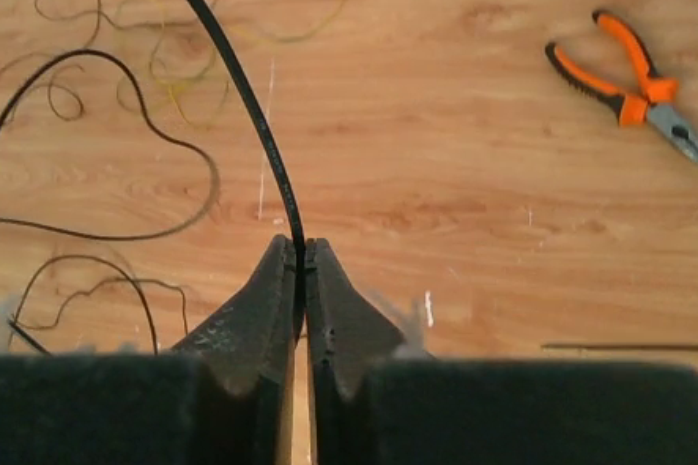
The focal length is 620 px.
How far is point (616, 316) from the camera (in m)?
0.413
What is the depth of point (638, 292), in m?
0.412
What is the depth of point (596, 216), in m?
0.440
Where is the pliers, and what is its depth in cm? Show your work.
Location: (651, 107)
Edge pixels: (623, 125), (671, 77)
Apparent size = sqrt((671 - 623)^2 + (125 - 77)^2) = 68 px
Physical size: about 4.6 cm
Distance from the camera = focal length * physical size / apparent size = 620 * 4.6 / 68 = 41.9 cm
